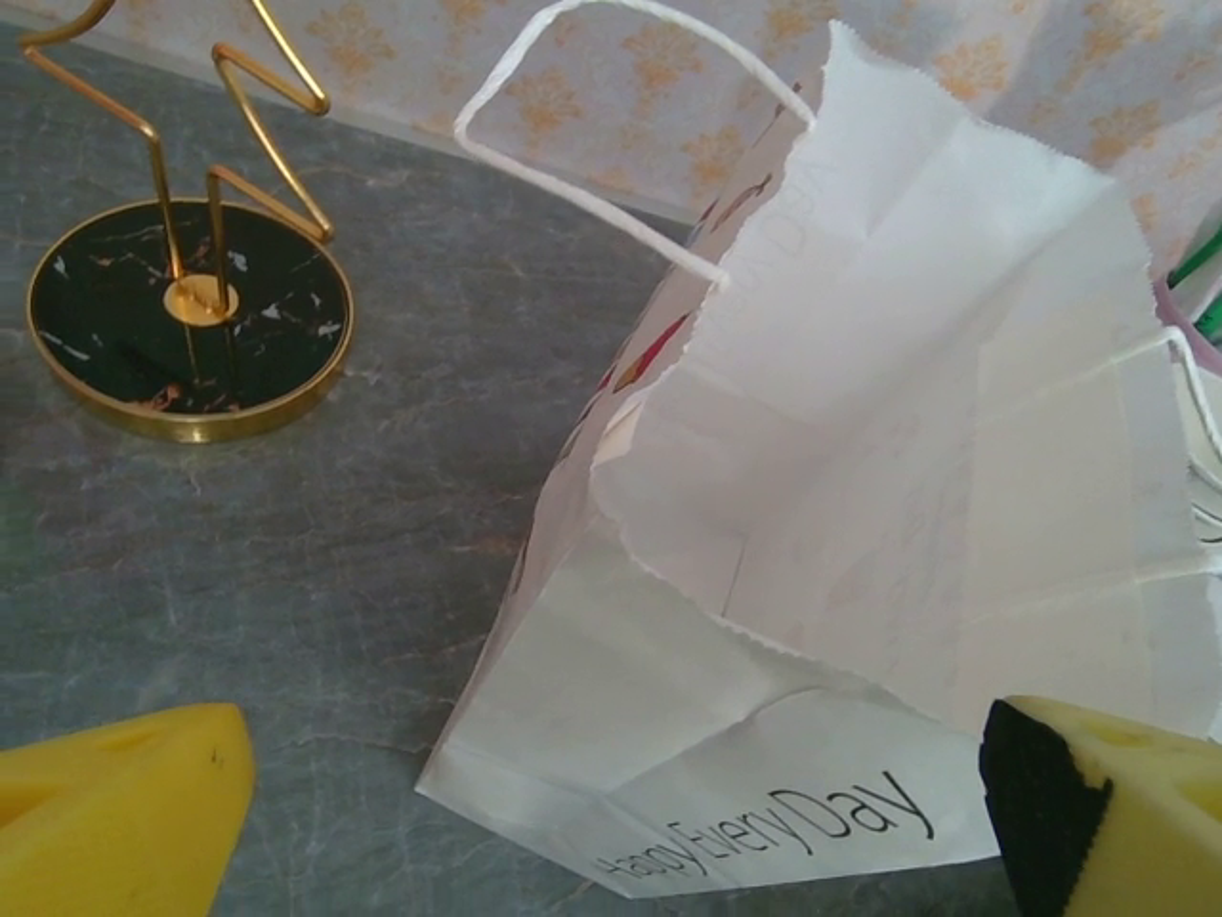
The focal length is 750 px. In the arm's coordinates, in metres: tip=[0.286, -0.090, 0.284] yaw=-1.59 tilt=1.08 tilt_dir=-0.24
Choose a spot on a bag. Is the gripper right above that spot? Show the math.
Bag: at (898, 480)
Going straight down, the gripper lands at: (378, 886)
Gap right in the picture ≈ 0.161 m
Gap up in the picture ≈ 0.132 m
Picture right, in the arm's axes = (cos(yaw), sin(yaw)) = (cos(-1.59), sin(-1.59)) = (-0.019, -1.000)
Picture up, in the arm's axes = (-sin(yaw), cos(yaw)) = (1.000, -0.019)
Move = gap right × picture right + gap up × picture up = 0.161 × (-0.019, -1.000) + 0.132 × (1.000, -0.019) = (0.129, -0.164) m
New position = tip + move = (0.286, -0.090) + (0.129, -0.164) = (0.415, -0.254) m
Distance to move = √(0.129² + (-0.164)²) = 0.209 m
Lined up (within 0.02 m)? 0.209 ≥ 0.02, so no
